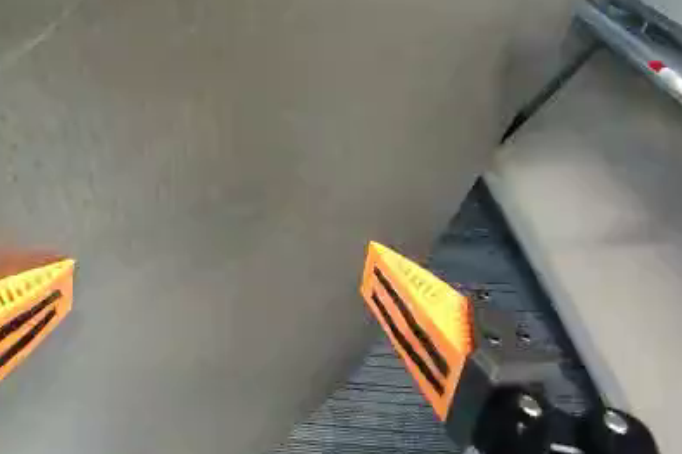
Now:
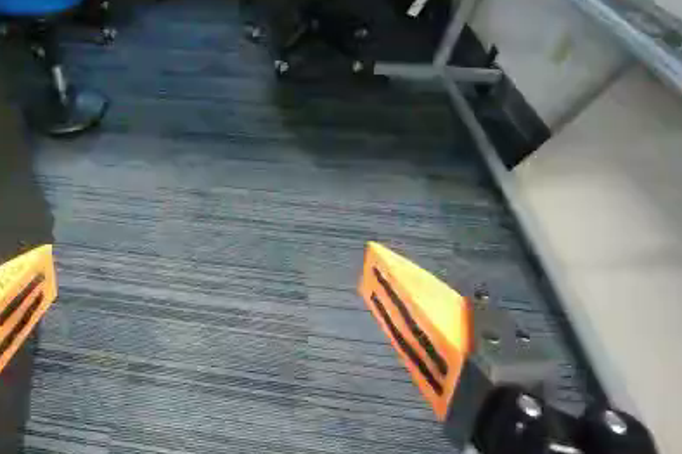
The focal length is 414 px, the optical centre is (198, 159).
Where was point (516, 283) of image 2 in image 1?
[498, 264]
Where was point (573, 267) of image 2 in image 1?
[552, 247]
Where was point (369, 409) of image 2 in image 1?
[358, 394]
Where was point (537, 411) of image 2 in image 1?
on the gripper
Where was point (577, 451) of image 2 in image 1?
on the gripper
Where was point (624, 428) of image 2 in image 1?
on the gripper
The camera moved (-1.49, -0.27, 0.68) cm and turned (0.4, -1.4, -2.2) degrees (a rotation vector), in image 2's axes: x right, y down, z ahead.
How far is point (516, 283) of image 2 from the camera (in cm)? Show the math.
Same point in image 1: (498, 264)
Lens distortion: small
With the camera's turn undone = (498, 264) rotated by (-0.4, 1.4, 2.2) degrees = (510, 281)
Parallax in x = 510 − 516 = -6 px, too small to triangulate
Depth by eye ≈ 116.8 cm
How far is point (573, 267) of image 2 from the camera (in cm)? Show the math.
Same point in image 1: (552, 247)
Lens distortion: small
With the camera's turn undone = (552, 247) rotated by (-0.4, 1.4, 2.2) degrees = (567, 266)
Parallax in x = 567 − 573 = -6 px, too small to triangulate
Depth by eye ≈ 111.2 cm
